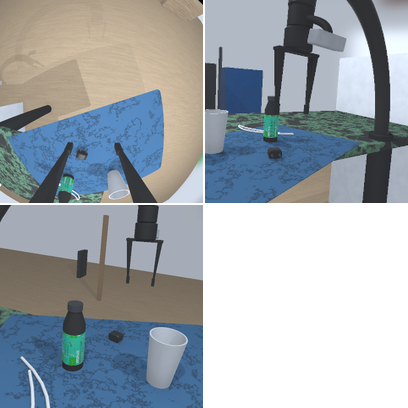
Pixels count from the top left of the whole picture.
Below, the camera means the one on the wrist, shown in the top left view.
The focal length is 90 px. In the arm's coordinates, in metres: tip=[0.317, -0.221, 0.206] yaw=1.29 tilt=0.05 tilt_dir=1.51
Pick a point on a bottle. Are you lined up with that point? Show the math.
Bottle: pixel (65, 191)
Going straight down, the gripper lands at: (92, 120)
Offset right in the image ≈ -0.091 m
Offset up in the image ≈ -0.229 m
Image right, in the arm's axes = (cos(yaw), sin(yaw)) = (cos(1.29), sin(1.29)) = (0.277, 0.961)
Image up, in the arm's axes = (-sin(yaw), cos(yaw)) = (-0.961, 0.277)
Move = offset right × image right + offset up × image up = -0.091 × (0.277, 0.961) + (-0.229) × (-0.961, 0.277) = (0.195, -0.151) m
New position = tip + move = (0.317, -0.221) + (0.195, -0.151) = (0.512, -0.372) m
Length of the move = √(0.195² + (-0.151)²) = 0.247 m
Lined up (within 0.02 m)? 0.247 ≥ 0.02, so no
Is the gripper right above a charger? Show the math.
Charger: pixel (81, 154)
Going straight down, the gripper lands at: (92, 120)
Offset right in the image ≈ -0.031 m
Offset up in the image ≈ -0.102 m
Image right, in the arm's axes = (cos(yaw), sin(yaw)) = (cos(1.29), sin(1.29)) = (0.277, 0.961)
Image up, in the arm's axes = (-sin(yaw), cos(yaw)) = (-0.961, 0.277)
Move = offset right × image right + offset up × image up = -0.031 × (0.277, 0.961) + (-0.102) × (-0.961, 0.277) = (0.089, -0.058) m
New position = tip + move = (0.317, -0.221) + (0.089, -0.058) = (0.406, -0.279) m
Length of the move = √(0.089² + (-0.058)²) = 0.106 m
Lined up (within 0.02 m)? 0.106 ≥ 0.02, so no
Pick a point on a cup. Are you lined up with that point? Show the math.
Cup: pixel (116, 185)
Going straight down, the gripper lands at: (92, 120)
Offset right in the image ≈ 0.076 m
Offset up in the image ≈ -0.200 m
Image right, in the arm's axes = (cos(yaw), sin(yaw)) = (cos(1.29), sin(1.29)) = (0.277, 0.961)
Image up, in the arm's axes = (-sin(yaw), cos(yaw)) = (-0.961, 0.277)
Move = offset right × image right + offset up × image up = 0.076 × (0.277, 0.961) + (-0.200) × (-0.961, 0.277) = (0.213, 0.018) m
New position = tip + move = (0.317, -0.221) + (0.213, 0.018) = (0.530, -0.203) m
Length of the move = √(0.213² + 0.018²) = 0.214 m
Lined up (within 0.02 m)? 0.214 ≥ 0.02, so no
